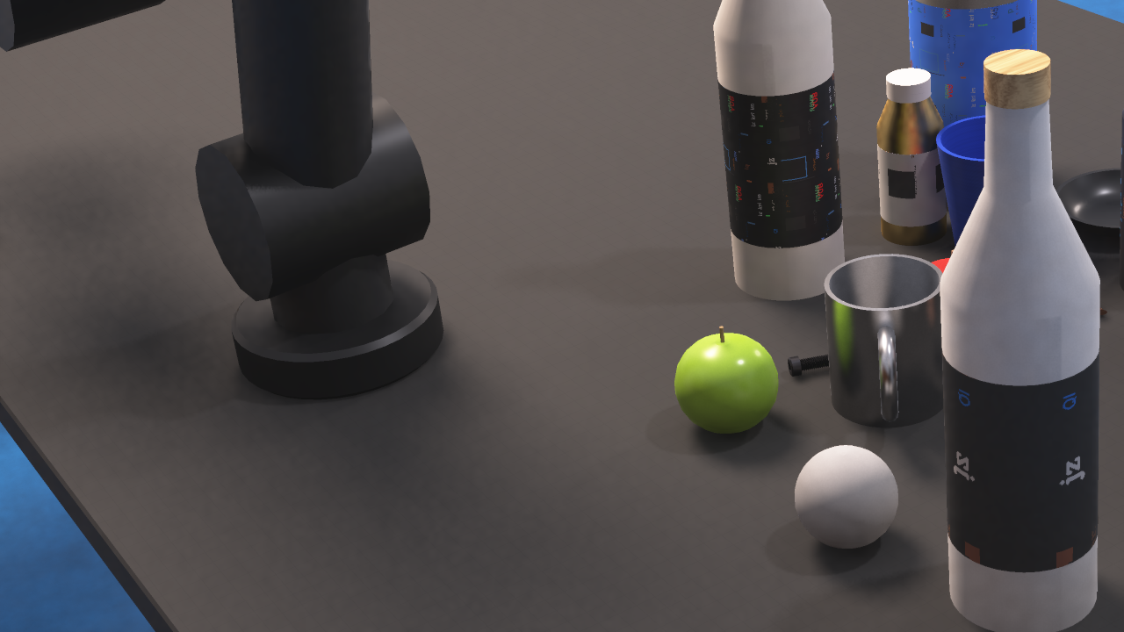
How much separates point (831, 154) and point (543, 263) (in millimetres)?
238

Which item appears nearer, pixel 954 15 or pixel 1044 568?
pixel 1044 568

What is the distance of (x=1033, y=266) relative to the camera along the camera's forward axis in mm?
974

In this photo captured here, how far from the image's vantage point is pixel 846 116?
165.6 centimetres

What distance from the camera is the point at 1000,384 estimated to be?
1.00 metres

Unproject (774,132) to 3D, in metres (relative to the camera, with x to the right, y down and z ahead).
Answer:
(0.138, -0.118, 1.344)

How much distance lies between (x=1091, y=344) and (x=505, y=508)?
378 millimetres

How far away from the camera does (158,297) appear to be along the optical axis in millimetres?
1517

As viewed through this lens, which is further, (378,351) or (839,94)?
(839,94)

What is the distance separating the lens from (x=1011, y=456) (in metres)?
1.01

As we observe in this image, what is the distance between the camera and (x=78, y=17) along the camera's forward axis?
142.5cm

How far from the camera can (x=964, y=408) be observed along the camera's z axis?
1019mm

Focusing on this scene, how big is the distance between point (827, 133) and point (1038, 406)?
1.309 feet

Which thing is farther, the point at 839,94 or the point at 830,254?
the point at 839,94

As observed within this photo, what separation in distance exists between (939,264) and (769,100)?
15.1cm

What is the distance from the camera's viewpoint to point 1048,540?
1.04 metres

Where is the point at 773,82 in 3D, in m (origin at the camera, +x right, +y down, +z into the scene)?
(0.135, -0.149, 1.327)
